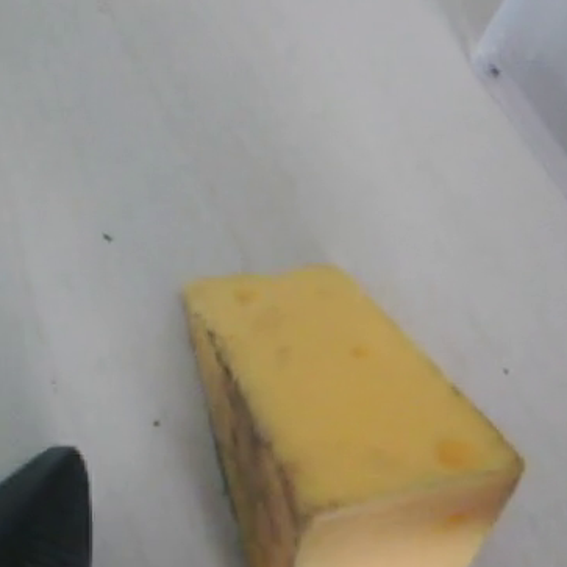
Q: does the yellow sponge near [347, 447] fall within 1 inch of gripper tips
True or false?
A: True
